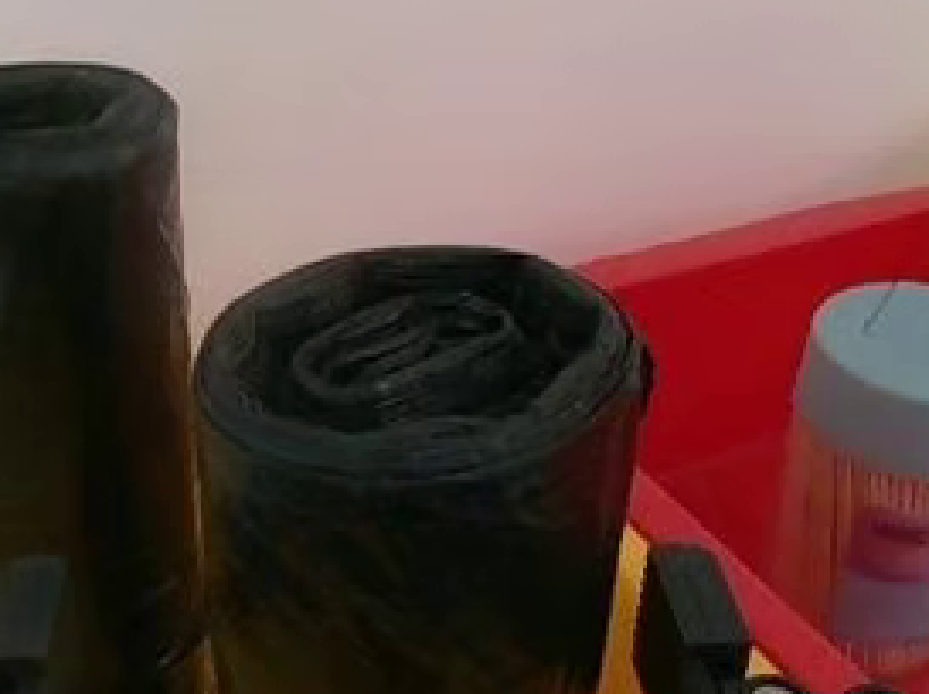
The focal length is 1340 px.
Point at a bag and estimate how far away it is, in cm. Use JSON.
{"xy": [420, 501], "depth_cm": 12.6}
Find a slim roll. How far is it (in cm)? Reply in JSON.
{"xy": [8, 369], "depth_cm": 19.3}
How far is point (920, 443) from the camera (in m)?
0.28
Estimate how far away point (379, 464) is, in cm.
12.6
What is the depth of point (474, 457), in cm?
12.6
